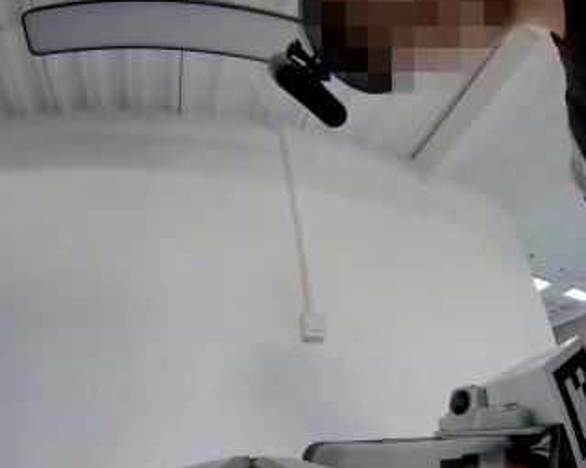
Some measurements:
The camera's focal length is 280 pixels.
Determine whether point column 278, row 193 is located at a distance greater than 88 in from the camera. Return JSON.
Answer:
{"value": false}
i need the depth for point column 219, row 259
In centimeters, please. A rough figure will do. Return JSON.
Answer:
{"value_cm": 103}
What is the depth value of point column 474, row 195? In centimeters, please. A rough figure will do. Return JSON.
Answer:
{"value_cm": 219}
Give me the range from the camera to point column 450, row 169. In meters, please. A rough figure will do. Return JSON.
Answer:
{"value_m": 2.11}
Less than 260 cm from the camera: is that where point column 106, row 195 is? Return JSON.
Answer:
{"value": true}
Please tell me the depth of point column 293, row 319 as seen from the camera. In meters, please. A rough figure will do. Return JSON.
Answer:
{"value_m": 0.98}
